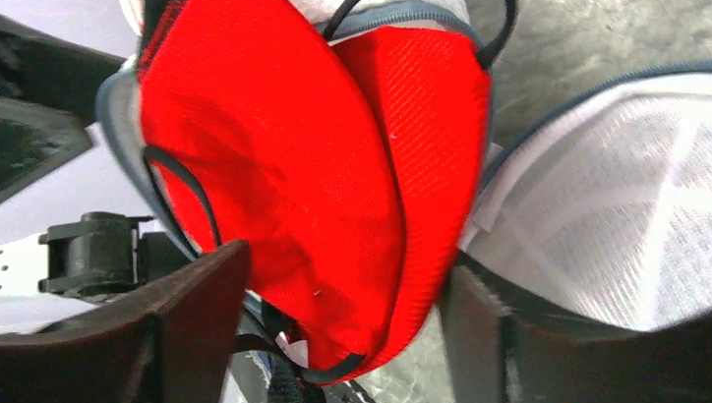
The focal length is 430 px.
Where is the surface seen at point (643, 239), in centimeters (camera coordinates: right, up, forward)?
(9.0, -1.2, 13.2)

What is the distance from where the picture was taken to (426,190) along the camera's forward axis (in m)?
0.12

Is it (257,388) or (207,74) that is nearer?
(207,74)

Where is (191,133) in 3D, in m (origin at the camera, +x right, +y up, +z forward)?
(-0.062, 0.026, 0.160)

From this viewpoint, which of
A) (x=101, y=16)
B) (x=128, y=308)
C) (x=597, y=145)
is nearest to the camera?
(x=128, y=308)

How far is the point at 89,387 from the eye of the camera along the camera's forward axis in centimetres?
6.1

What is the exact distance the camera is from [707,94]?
0.12m

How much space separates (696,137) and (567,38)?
2.18 inches

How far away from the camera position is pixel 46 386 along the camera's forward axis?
0.05 meters

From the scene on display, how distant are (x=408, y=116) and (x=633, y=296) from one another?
9.4cm

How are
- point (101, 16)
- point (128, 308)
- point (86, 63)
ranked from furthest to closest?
point (101, 16), point (86, 63), point (128, 308)

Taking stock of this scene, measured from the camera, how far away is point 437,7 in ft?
0.39

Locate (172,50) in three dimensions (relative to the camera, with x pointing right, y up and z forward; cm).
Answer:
(-6.3, 5.1, 14.4)

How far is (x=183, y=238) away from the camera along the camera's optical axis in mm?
203

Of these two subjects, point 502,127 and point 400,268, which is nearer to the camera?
point 400,268

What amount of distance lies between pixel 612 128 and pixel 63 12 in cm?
73.2

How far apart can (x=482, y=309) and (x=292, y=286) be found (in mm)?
86

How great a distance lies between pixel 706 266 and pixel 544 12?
0.337ft

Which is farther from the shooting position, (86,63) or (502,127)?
(86,63)

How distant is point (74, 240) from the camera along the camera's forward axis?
16.70 inches

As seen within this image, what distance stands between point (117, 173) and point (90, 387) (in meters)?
0.75

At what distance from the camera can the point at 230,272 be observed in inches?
5.02

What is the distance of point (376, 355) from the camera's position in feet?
0.46
